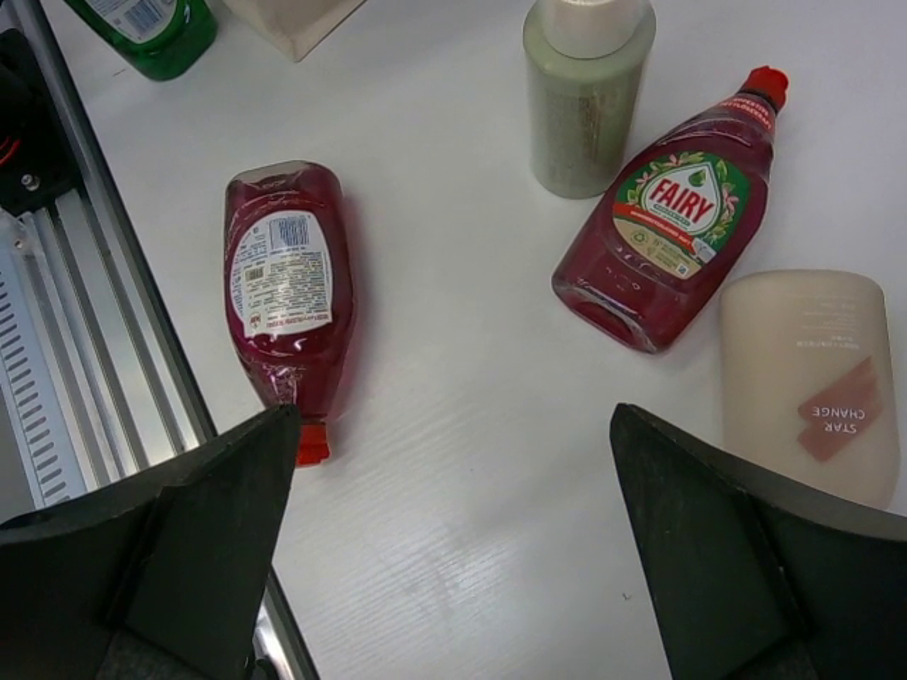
* **more remote of the table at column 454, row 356 and the beige-pink bottle at column 808, row 383:** The table
* **more remote of the dark red bottle at column 282, row 284 and the pale green bottle at column 581, row 99:** The dark red bottle
* **the dark red bottle at column 282, row 284 grasp width:** 8.5 cm
* **width of the Fairy bottle at column 666, row 241 in scene:** 8.8 cm
